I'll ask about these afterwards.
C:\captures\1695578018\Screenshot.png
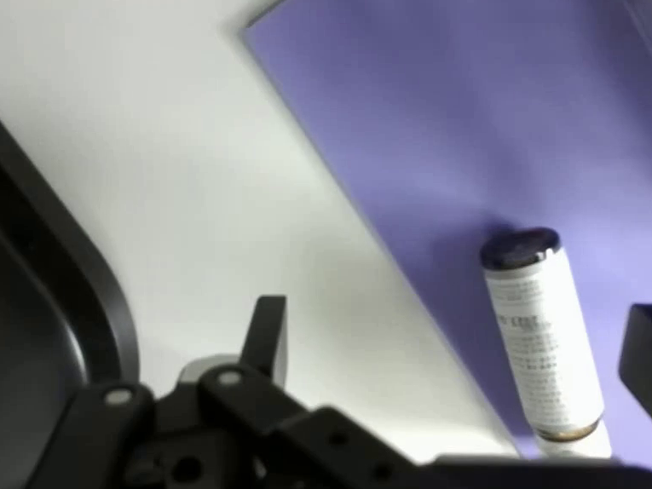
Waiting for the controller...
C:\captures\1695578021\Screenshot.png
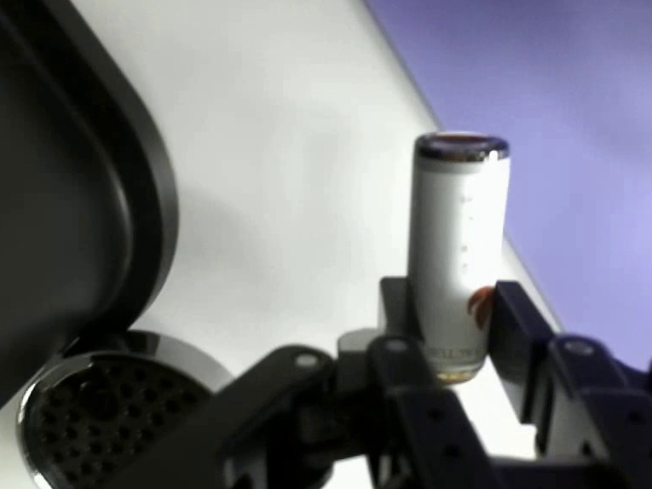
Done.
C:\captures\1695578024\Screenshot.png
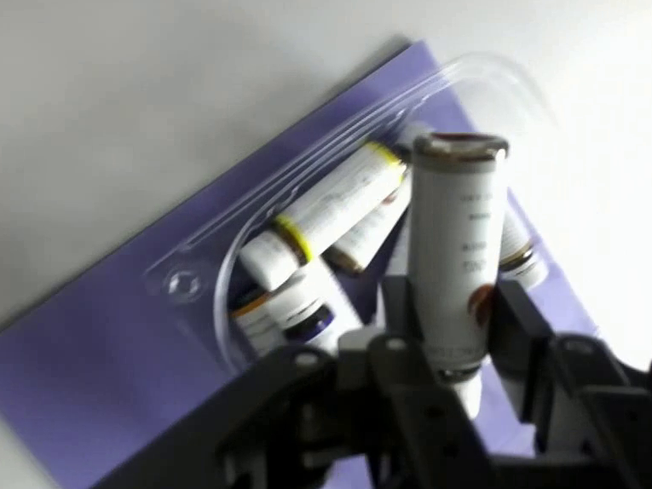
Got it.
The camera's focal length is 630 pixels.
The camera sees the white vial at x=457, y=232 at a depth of 6.1 inches.
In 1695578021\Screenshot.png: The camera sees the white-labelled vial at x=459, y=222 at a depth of 5.7 inches.
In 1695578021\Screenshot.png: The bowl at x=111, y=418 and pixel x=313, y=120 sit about 5.1 inches from each other.
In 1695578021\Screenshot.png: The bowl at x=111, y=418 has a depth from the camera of 8.9 inches.
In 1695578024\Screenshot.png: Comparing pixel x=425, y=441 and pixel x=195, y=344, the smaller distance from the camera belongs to pixel x=425, y=441.
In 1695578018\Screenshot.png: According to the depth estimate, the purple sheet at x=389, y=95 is 7.2 inches from the camera.
